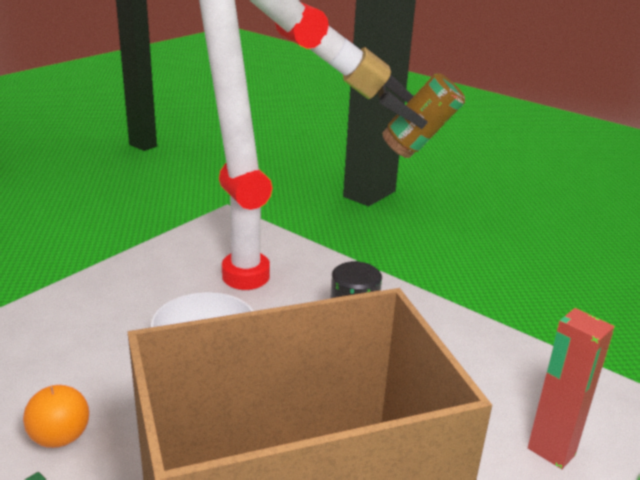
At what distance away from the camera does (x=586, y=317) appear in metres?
0.812

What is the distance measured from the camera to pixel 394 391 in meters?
0.844

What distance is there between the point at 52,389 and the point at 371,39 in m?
2.615

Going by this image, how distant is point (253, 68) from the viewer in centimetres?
553.7

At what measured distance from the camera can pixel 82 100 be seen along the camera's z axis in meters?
4.720

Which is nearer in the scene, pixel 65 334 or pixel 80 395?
pixel 80 395

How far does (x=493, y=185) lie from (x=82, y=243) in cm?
210.6

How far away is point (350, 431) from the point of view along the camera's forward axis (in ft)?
2.003

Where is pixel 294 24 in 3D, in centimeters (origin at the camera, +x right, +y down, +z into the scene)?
(-3.9, -33.2, 110.6)

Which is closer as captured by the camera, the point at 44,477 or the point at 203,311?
the point at 44,477

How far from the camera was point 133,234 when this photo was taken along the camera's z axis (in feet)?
10.489

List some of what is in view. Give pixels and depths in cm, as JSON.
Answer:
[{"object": "box", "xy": [569, 386], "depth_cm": 82.6}]

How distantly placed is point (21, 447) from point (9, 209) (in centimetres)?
273.9

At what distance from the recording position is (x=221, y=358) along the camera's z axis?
0.765 meters

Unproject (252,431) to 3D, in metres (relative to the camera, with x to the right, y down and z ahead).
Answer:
(-0.078, 0.222, 0.831)

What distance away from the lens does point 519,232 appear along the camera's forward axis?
132.93 inches

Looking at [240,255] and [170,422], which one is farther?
[240,255]

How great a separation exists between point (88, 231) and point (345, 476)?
279.4 centimetres
